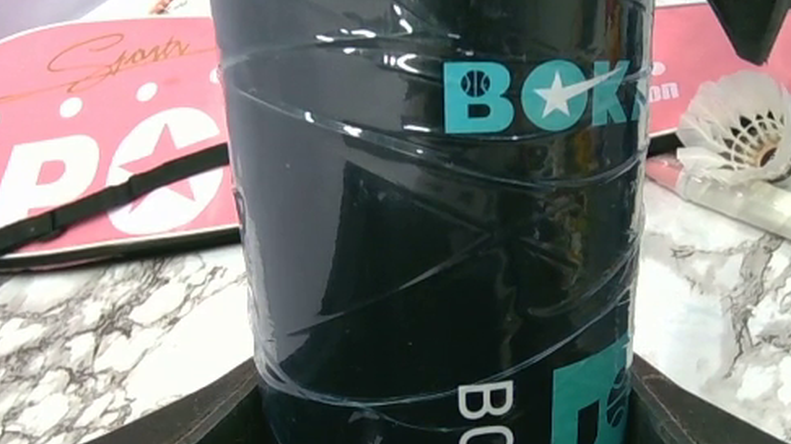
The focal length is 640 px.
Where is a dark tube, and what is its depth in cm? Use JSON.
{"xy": [435, 34], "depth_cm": 7.1}
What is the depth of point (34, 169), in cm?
47.6
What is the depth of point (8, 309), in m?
0.44
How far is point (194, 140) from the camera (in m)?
0.46
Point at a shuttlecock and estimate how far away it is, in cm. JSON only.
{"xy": [734, 132], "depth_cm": 37.4}
